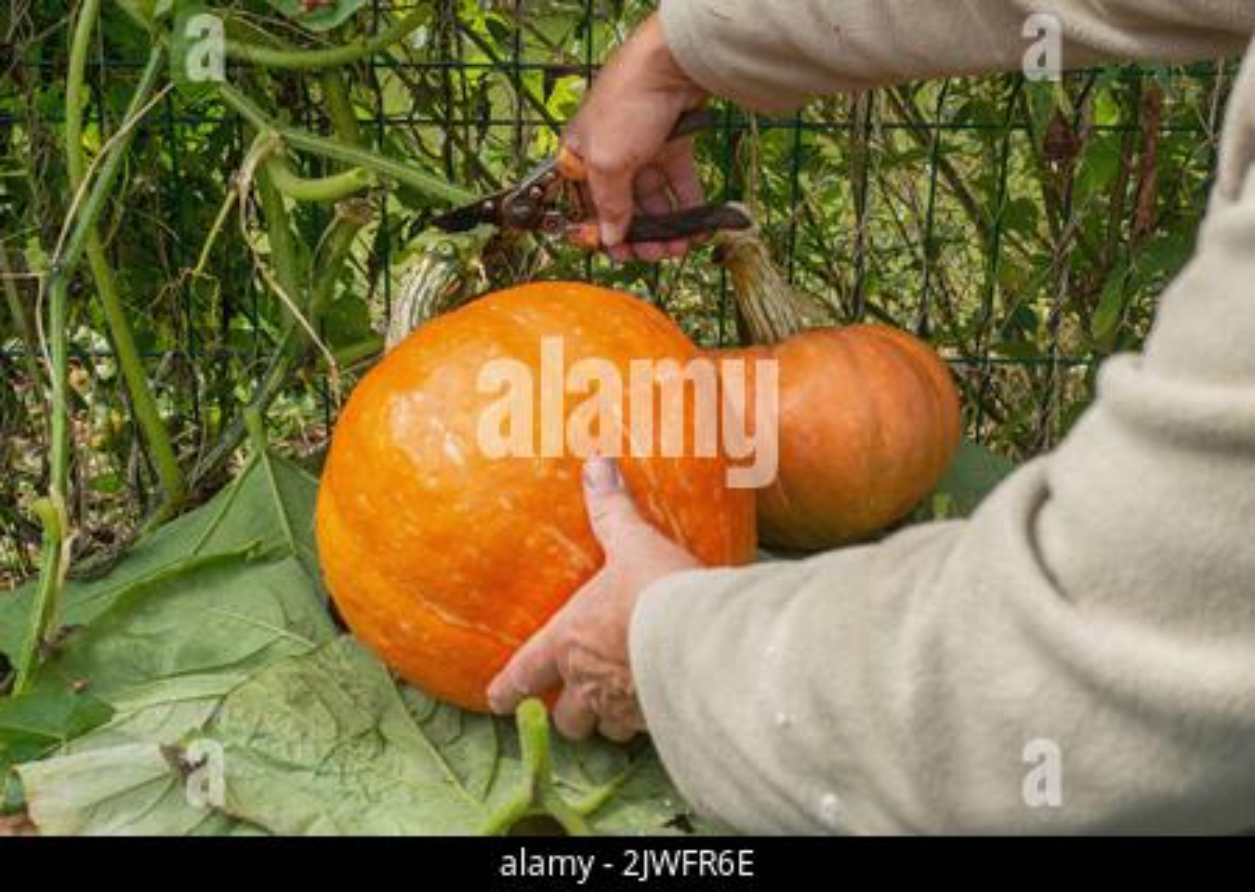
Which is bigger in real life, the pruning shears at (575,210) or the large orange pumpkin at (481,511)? The large orange pumpkin.
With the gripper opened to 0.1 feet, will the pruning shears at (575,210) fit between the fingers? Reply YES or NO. NO.
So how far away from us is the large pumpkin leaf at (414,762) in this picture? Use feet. 6 feet.
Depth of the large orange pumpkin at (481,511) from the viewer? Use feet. 6 feet.
